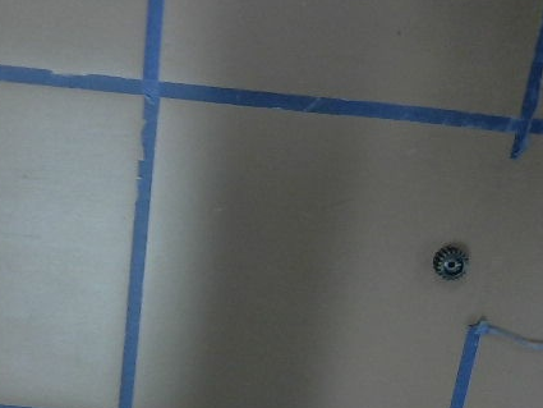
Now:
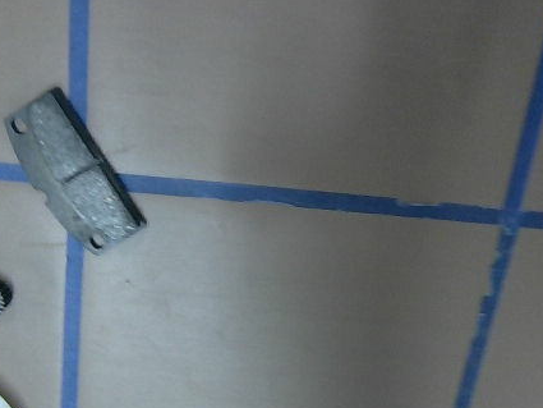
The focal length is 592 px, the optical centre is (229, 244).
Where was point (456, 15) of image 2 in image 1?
out of view
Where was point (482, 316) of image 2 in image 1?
[140, 180]
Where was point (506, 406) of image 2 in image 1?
[175, 265]
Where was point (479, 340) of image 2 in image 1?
[142, 203]
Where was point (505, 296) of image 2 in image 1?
[158, 161]
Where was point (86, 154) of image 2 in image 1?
out of view
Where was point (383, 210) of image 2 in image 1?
[40, 80]
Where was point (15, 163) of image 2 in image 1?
out of view
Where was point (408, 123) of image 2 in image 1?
[49, 1]
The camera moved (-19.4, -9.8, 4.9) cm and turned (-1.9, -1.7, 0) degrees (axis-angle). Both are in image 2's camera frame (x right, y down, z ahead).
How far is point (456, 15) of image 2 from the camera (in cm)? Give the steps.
Same point in image 1: out of view, so can't triangulate
Depth ≈ 29.7 cm
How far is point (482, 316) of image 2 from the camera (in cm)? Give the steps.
Same point in image 1: (140, 180)
Lens distortion: small
With the camera's turn undone = (140, 180) rotated by (1.9, 1.7, 0) degrees = (158, 160)
Shift in x = 158 − 482 = -324 px
Pixels from centre = 158 − 229 = -71 px
Depth = (focal length × move right − pixels from centre × move ahead) / shift = (592 × (-19.4) − (-71) × 4.9) / (-324) = (-11484.8 − (-347.9)) / (-324) = -11136.9 / (-324) = 34.4 cm
